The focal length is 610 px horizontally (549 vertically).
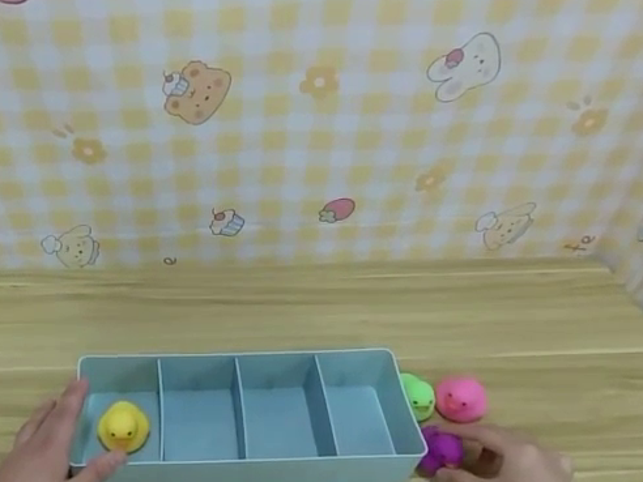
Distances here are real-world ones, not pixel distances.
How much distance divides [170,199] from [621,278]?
21.33 inches

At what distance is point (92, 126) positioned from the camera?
0.559 m

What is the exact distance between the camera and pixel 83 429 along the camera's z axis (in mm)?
522

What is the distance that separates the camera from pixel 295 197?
68.2 centimetres

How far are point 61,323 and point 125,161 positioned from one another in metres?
0.214

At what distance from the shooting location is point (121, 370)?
558 millimetres

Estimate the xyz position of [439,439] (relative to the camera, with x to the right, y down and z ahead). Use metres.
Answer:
(0.098, 0.190, 0.547)

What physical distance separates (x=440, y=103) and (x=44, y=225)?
0.434 metres

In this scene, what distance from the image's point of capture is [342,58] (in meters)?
0.580

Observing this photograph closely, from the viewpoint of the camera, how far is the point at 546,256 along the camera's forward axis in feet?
2.714

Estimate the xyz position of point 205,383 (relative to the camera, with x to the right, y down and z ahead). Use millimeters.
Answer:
(-111, 154, 575)

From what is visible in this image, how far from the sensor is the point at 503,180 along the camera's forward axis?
28.83 inches

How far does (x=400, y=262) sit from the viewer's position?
2.551ft

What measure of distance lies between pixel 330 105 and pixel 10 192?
0.342 meters

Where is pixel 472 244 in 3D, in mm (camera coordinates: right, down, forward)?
(176, 7, 794)

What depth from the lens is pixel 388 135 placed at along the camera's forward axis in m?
0.646
